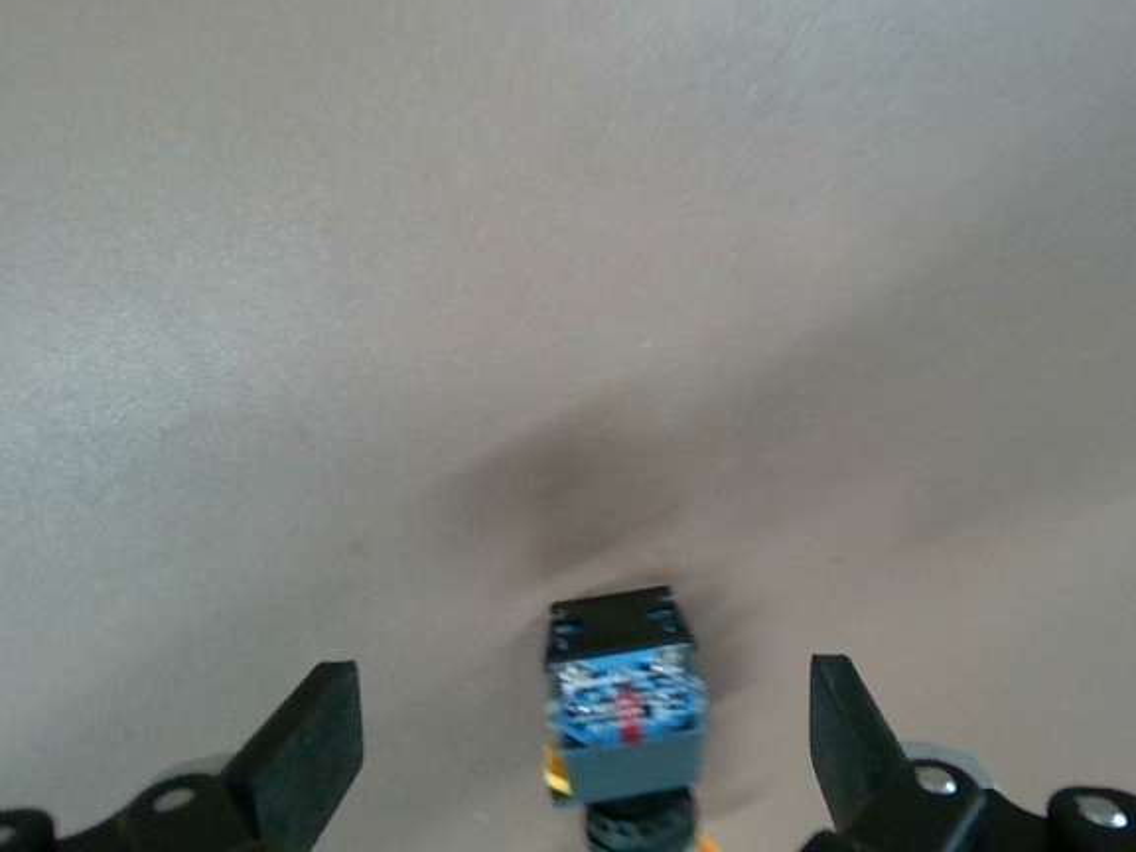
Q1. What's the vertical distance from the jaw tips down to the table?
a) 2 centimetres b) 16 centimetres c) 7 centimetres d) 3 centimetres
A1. d

